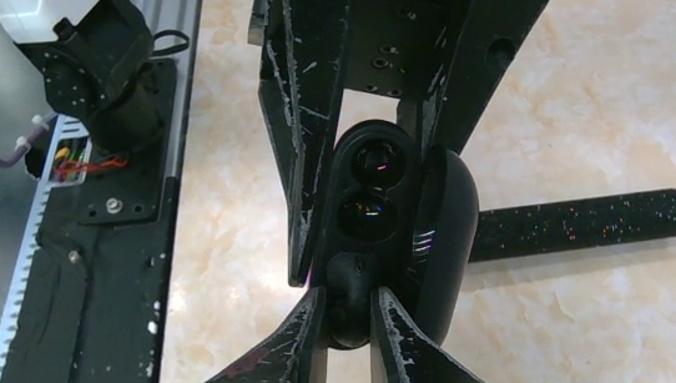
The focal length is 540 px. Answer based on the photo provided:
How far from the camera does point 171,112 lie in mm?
547

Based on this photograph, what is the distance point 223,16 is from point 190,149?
0.189 meters

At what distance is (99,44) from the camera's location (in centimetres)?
41.6

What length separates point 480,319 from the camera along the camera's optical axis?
0.401 meters

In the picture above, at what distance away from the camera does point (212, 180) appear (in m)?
0.501

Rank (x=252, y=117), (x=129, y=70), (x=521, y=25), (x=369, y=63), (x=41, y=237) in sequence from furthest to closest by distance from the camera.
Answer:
(x=252, y=117) → (x=41, y=237) → (x=129, y=70) → (x=369, y=63) → (x=521, y=25)

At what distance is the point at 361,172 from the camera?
14.6 cm

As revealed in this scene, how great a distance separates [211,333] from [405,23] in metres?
0.318

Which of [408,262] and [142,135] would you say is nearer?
[408,262]

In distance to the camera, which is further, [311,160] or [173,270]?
[173,270]

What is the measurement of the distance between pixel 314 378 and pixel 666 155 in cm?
47.9

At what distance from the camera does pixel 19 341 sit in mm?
423

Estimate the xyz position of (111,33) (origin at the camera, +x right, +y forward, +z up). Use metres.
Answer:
(-0.171, 0.424, 0.119)

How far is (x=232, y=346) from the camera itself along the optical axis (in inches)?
16.15

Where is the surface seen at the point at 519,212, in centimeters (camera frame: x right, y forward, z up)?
(13.9, 40.5, -1.6)

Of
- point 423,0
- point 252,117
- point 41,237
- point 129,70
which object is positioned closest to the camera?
point 423,0

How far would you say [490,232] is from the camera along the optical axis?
0.399 m

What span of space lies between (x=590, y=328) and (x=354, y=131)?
327 mm

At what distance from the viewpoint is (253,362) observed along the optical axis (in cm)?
9.1

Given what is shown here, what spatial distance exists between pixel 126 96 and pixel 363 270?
390 millimetres

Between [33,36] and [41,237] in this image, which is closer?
[33,36]

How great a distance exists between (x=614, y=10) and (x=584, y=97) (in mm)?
137

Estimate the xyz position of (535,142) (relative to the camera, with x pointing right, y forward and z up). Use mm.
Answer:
(181, 489, 44)
